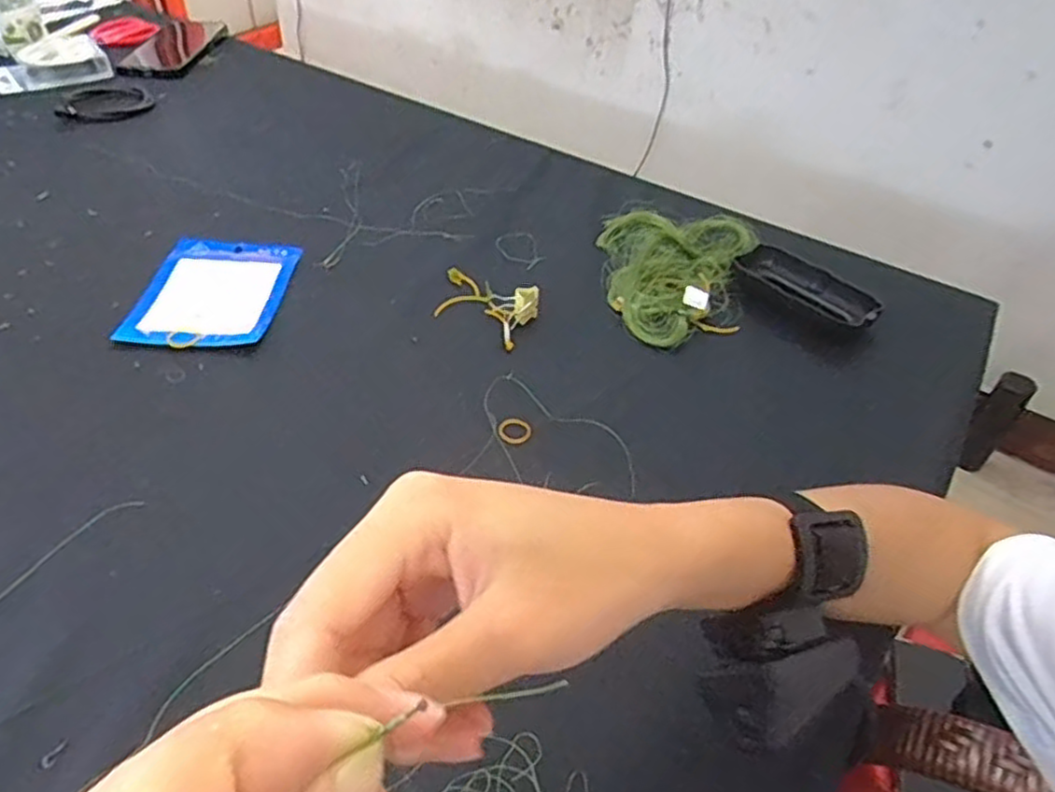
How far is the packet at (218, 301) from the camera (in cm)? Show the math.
Edges: (111, 339), (302, 251)
Actual span ≈ 15.6 cm
Apparent span = √((302 − 111)² + (339 − 251)²) = 210 px
Focal length ≈ 720 px
Distance = focal length × actual span / apparent span = 720 × 15.6 / 210 = 53.5 cm
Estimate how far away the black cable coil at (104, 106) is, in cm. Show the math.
Edges: (54, 108), (155, 101)
Actual span ≈ 10.5 cm
Apparent span = √((155 − 54)² + (108 − 101)²) = 101 px
Distance = focal length × actual span / apparent span = 720 × 10.5 / 101 = 74.9 cm
